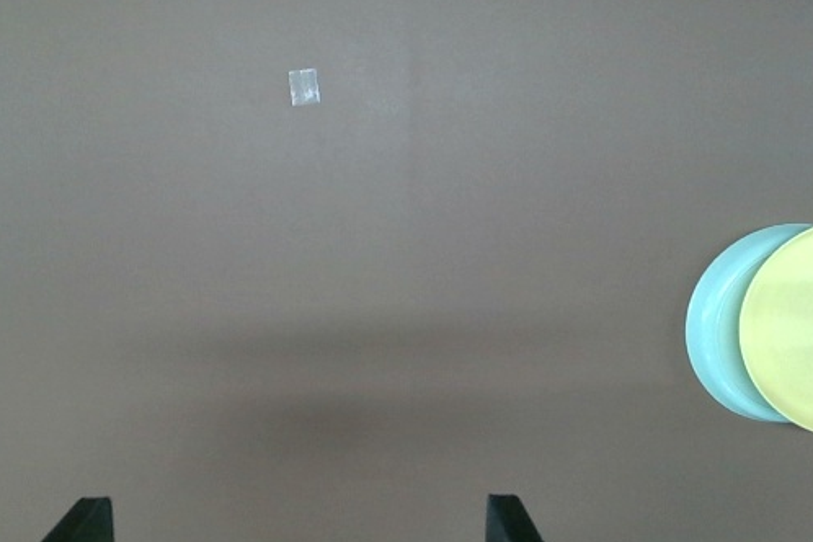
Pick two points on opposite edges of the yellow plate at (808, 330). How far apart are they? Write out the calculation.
Physical size ~ 16.2 cm
Edges: (798, 234), (798, 423)
Size in the image = 423 - 234 = 189 px
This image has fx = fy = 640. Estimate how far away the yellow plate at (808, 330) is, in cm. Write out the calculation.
Depth = focal length * physical size / size in the image = 640 * 16.2 / 189 = 54.9 cm
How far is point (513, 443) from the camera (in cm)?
58.4
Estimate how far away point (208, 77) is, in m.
0.551
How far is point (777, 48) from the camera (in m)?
0.530
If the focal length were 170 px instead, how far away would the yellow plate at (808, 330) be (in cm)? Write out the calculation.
Depth = focal length * physical size / size in the image = 170 * 16.2 / 189 = 14.6 cm
